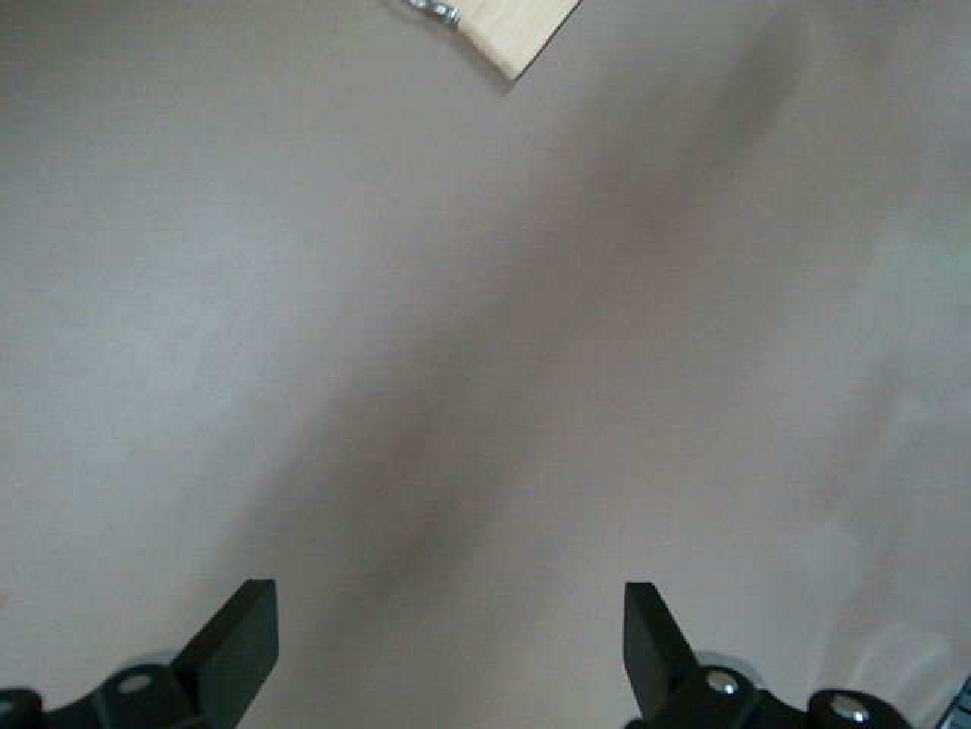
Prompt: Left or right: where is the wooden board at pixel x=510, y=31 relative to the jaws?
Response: Right

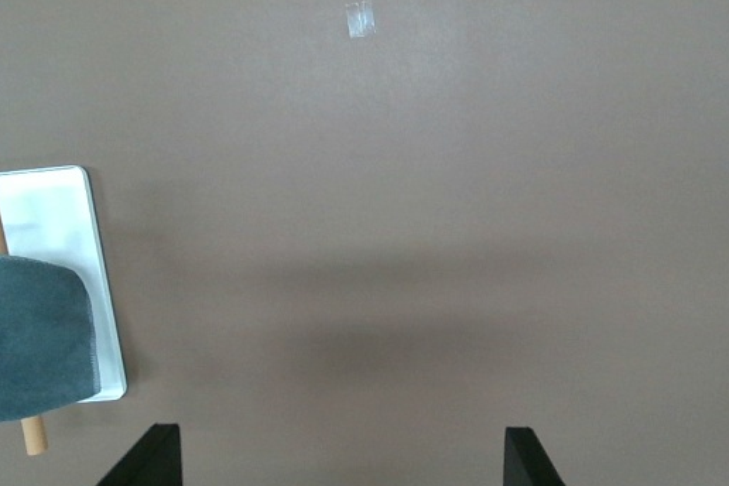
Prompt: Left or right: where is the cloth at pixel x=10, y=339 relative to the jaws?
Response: Left

